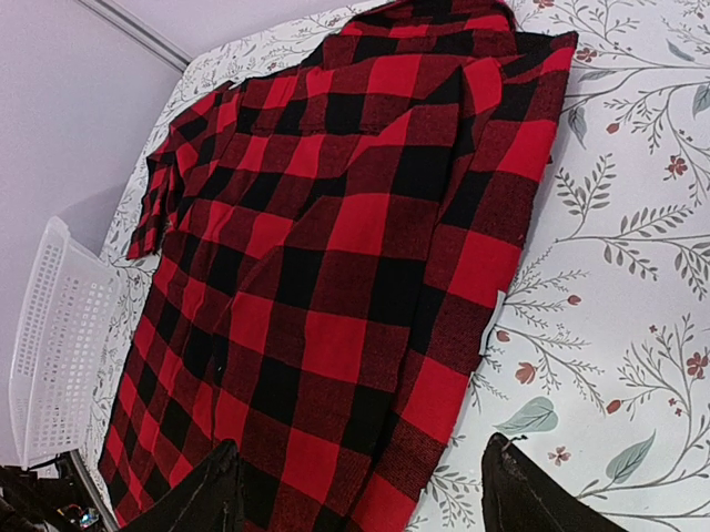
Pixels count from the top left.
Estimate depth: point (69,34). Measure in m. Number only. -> 0.437
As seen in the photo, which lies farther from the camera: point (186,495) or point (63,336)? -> point (63,336)
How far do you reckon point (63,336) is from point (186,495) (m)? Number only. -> 0.457
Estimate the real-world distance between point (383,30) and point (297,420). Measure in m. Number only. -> 0.331
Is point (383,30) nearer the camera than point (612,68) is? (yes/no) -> no
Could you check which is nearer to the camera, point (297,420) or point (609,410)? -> point (609,410)
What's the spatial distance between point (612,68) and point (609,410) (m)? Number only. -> 0.220
